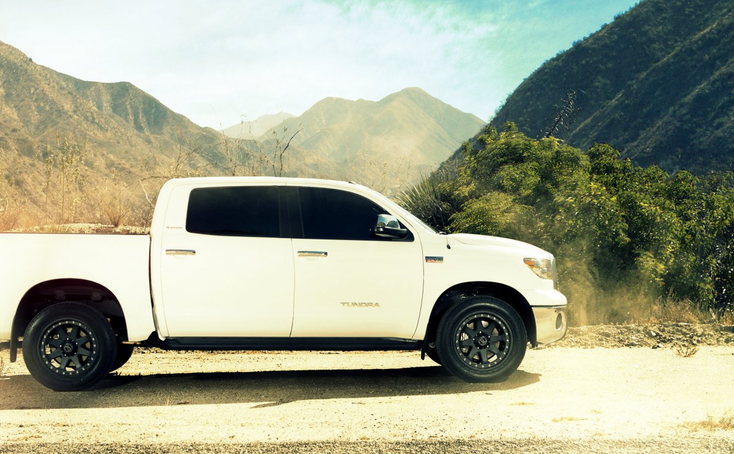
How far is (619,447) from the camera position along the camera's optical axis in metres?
6.26

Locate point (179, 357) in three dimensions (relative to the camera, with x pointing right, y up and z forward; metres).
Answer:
(-2.56, -1.78, 10.79)

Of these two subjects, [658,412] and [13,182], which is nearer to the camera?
[658,412]

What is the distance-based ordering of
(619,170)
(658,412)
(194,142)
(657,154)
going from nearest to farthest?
(658,412) < (619,170) < (194,142) < (657,154)

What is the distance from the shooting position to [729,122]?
60.3 meters

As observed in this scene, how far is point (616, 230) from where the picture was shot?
13.5 metres

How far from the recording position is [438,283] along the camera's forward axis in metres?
8.43

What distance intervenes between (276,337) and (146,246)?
1.63 m

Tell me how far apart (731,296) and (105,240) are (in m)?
11.2

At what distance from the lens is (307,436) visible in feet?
21.5

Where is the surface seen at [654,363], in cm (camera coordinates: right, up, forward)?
(367, -174, 1023)

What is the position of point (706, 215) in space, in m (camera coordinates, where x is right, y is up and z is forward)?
(6.43, 0.21, 15.26)

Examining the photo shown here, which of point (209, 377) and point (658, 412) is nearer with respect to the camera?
point (658, 412)

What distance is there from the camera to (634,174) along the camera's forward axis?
15.6 metres

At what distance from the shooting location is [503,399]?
25.8ft

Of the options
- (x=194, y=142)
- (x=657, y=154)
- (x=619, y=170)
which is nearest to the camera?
(x=619, y=170)

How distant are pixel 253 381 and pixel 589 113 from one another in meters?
74.8

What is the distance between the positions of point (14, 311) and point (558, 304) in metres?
5.72

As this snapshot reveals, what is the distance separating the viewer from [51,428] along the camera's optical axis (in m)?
6.76

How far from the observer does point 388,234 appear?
833cm

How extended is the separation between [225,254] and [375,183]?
13.4 meters

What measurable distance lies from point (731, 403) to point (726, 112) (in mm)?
59838
